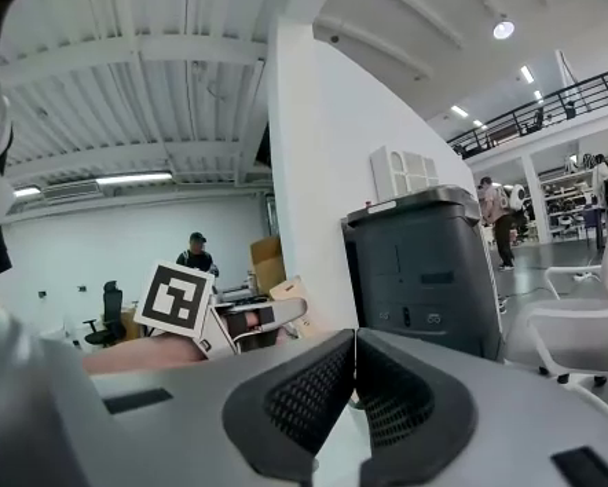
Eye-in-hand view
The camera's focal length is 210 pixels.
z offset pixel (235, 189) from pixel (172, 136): 4.8 feet.
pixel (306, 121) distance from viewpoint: 3.0 feet.
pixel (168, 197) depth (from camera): 12.2 feet.
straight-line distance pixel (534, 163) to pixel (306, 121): 20.2 feet.
